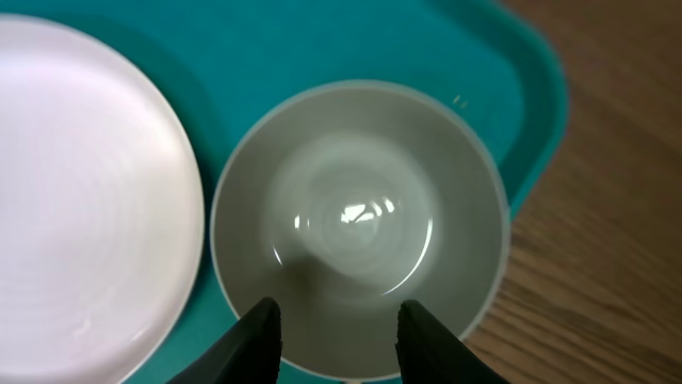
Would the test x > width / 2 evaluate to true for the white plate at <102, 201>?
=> No.
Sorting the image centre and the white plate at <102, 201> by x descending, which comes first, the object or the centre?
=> The centre.
